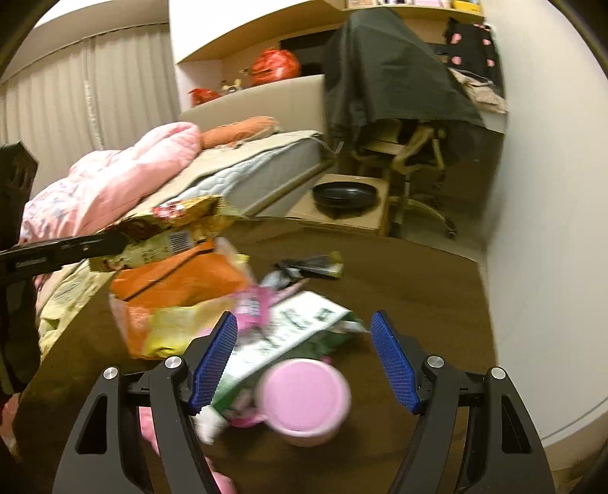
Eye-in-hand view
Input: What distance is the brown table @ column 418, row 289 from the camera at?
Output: 24.6cm
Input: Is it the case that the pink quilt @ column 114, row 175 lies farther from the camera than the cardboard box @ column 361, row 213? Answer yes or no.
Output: no
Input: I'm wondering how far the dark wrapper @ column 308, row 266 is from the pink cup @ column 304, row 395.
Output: 16.9cm
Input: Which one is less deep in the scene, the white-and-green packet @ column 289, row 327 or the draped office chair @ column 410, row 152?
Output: the white-and-green packet
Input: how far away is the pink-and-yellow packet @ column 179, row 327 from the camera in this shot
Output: 18.4cm
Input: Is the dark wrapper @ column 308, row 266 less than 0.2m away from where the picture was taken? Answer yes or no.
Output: no
